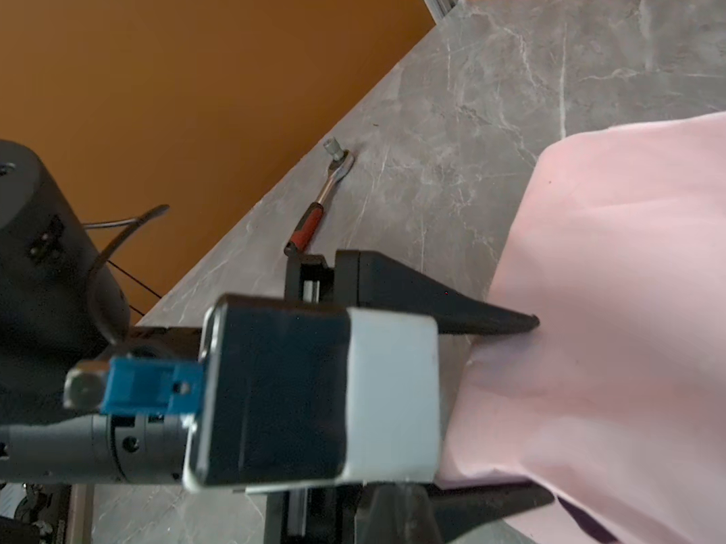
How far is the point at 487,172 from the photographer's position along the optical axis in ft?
1.304

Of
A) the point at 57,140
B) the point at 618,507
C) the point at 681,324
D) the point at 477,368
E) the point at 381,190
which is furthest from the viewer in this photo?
the point at 57,140

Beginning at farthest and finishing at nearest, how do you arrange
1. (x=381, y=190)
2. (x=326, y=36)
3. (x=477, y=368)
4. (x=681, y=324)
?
1. (x=326, y=36)
2. (x=381, y=190)
3. (x=477, y=368)
4. (x=681, y=324)

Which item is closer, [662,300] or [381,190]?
[662,300]

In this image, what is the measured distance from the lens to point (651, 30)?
374 mm

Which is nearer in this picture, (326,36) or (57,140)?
(57,140)

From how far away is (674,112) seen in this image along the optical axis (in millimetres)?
312

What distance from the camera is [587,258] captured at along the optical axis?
0.649 feet

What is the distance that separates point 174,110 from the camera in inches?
24.43

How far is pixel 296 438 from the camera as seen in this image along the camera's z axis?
0.272ft

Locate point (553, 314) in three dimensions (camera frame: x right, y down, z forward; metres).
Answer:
(0.084, 0.017, 0.195)

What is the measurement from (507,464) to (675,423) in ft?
0.185

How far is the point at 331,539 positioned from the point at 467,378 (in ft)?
0.260

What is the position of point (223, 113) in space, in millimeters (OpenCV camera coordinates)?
(-192, -209, 645)

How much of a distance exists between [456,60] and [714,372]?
0.495 meters

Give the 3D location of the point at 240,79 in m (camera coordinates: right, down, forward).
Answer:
(-0.167, -0.251, 0.637)

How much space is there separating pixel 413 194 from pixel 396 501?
0.376m

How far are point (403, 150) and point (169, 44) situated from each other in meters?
0.335

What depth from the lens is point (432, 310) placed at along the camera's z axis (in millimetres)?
175

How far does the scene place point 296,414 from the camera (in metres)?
0.084

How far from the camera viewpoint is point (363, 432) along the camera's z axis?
8.7cm

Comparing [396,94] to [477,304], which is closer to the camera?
[477,304]

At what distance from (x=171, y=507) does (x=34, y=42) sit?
0.501 metres
